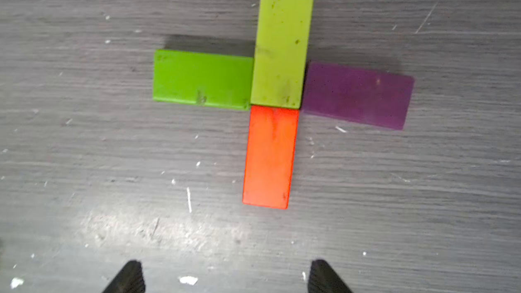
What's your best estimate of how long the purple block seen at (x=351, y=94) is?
58 mm
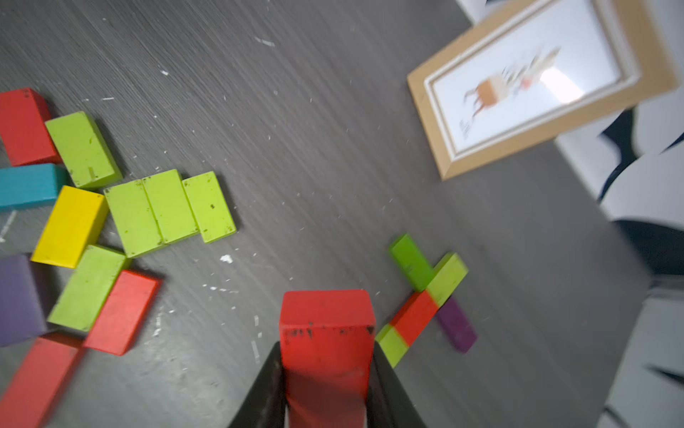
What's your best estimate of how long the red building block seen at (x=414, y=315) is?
53 mm
